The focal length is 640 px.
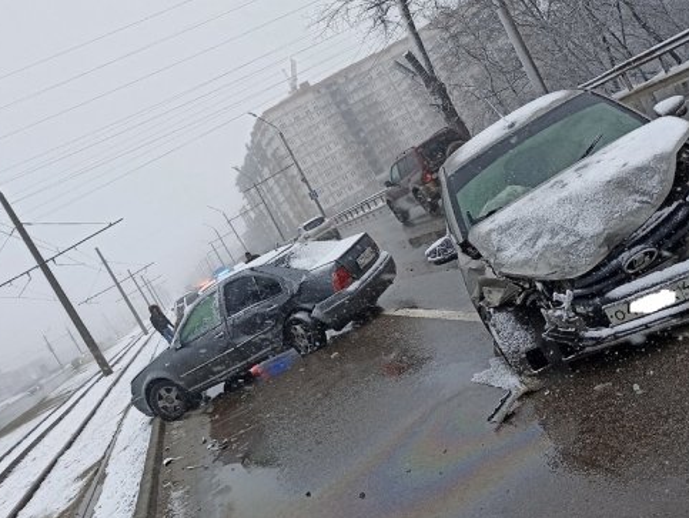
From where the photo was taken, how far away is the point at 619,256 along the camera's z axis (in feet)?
13.1

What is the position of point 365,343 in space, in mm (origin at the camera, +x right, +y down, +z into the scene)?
(281, 1106, 8504)

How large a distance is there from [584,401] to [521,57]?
12802mm

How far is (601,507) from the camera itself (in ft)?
10.6

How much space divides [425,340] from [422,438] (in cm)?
236

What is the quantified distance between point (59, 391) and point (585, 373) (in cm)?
3631

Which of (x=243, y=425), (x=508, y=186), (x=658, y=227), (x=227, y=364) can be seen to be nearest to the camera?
(x=658, y=227)

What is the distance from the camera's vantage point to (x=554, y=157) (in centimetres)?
526

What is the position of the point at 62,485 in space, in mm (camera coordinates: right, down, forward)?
(-4360, 3498, 10013)

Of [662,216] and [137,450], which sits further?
[137,450]

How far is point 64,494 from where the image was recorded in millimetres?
9315

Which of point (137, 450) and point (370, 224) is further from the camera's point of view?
point (370, 224)

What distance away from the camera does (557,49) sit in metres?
25.6

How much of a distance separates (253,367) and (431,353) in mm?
4202

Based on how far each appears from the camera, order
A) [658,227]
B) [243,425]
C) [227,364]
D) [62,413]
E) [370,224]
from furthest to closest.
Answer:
[370,224]
[62,413]
[227,364]
[243,425]
[658,227]

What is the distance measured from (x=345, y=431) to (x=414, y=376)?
2.93ft

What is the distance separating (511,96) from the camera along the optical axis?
112 ft

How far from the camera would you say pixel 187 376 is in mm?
10087

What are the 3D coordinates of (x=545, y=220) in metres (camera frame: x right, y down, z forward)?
(1.38, -0.27, 4.41)

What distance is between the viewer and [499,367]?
5473mm

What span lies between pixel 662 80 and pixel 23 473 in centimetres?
1684

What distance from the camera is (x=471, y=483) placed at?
13.3 ft

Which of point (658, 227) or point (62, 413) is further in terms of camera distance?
point (62, 413)
